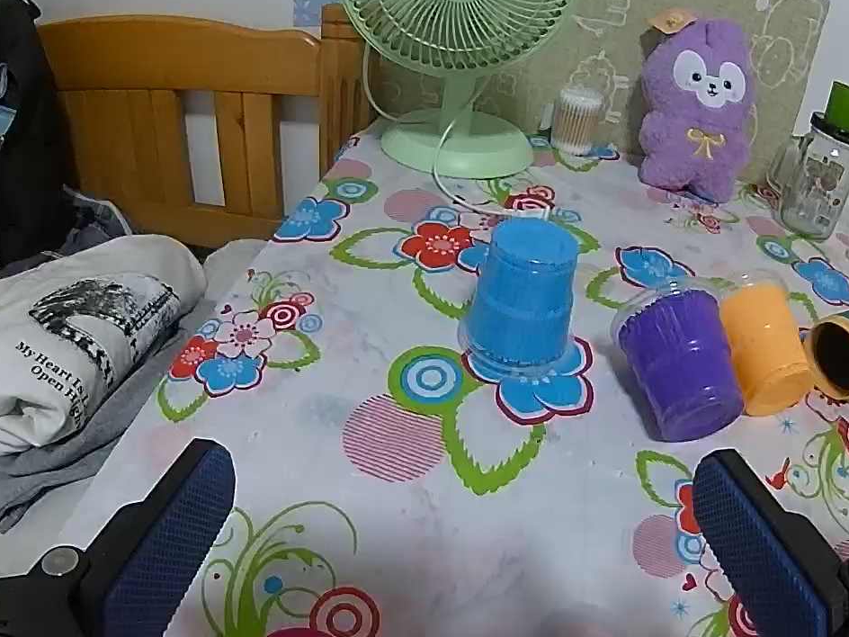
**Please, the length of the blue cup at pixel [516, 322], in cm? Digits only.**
9.7

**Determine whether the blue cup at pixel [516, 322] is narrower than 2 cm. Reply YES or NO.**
NO.

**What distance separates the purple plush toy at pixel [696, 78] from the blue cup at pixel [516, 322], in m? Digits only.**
0.421

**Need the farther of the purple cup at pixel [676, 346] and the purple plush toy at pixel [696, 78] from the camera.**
purple plush toy

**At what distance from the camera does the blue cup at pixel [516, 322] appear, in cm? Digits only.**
32.8

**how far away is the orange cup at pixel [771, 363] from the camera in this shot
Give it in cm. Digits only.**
30.9

